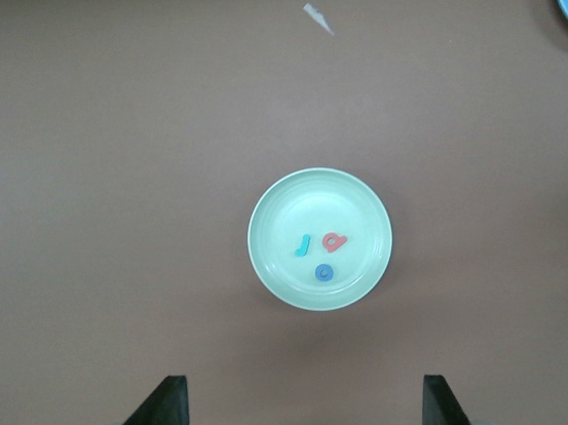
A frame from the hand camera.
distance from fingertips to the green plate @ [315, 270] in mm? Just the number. 405
